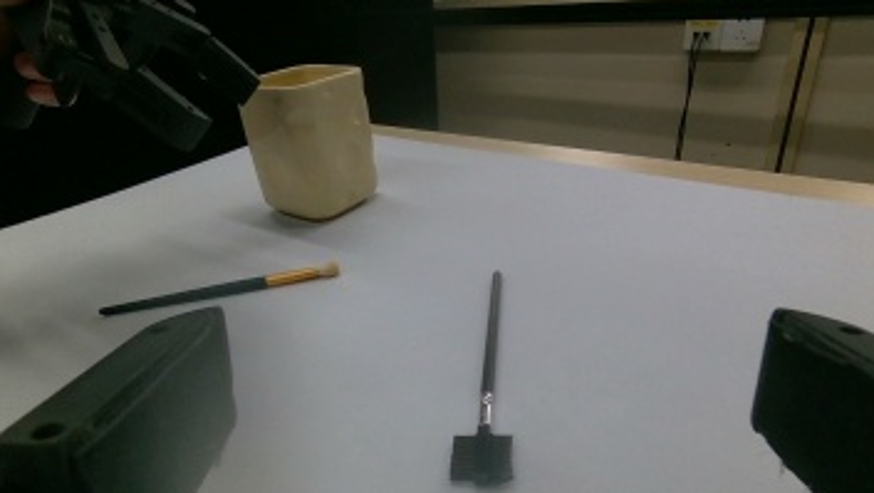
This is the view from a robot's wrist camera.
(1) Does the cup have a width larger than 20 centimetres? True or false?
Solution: False
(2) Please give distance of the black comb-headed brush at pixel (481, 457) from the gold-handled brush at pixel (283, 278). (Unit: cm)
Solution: 20.4
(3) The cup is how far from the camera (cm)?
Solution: 40.0
